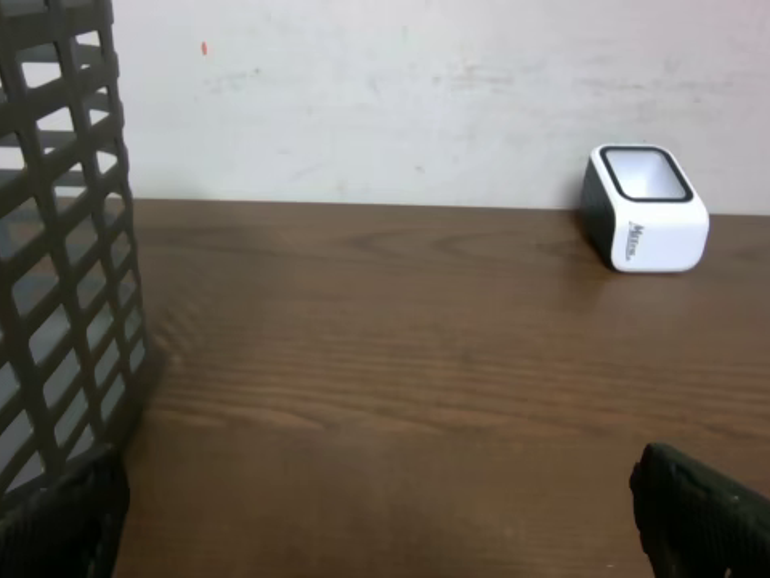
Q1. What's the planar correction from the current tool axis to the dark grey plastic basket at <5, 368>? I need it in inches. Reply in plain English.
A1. To line the gripper up with the dark grey plastic basket at <5, 368> in its own frame, it should move 5.5 inches left and 1.6 inches down.

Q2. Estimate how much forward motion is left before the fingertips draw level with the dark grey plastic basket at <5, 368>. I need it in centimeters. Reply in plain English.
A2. To be level with the dark grey plastic basket at <5, 368>, the gripper must still advance 9.0 centimeters.

